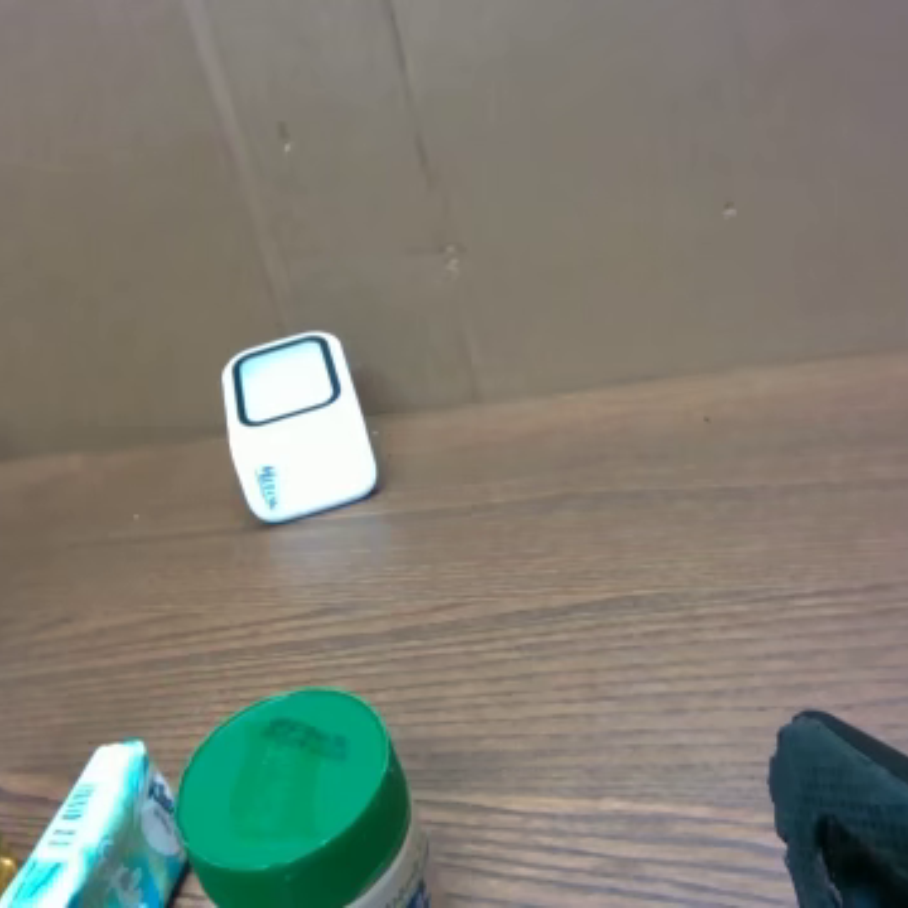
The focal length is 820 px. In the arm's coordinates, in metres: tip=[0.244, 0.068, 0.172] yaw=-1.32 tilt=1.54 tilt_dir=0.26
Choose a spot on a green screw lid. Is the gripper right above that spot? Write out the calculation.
Green screw lid: pixel (293, 793)
Spot straight below the gripper: below the picture
Offset right in the picture ≈ -0.054 m
Offset up in the picture ≈ 0.093 m
Picture right, in the arm's axes = (cos(yaw), sin(yaw)) = (cos(-1.32), sin(-1.32)) = (0.248, -0.969)
Picture up, in the arm's axes = (-sin(yaw), cos(yaw)) = (0.969, 0.248)
Move = offset right × picture right + offset up × picture up = -0.054 × (0.248, -0.969) + 0.093 × (0.969, 0.248) = (0.077, 0.075) m
New position = tip + move = (0.244, 0.068) + (0.077, 0.075) = (0.321, 0.143) m
Distance to move = √(0.077² + 0.075²) = 0.107 m
Lined up (within 0.02 m)? 0.107 ≥ 0.02, so no
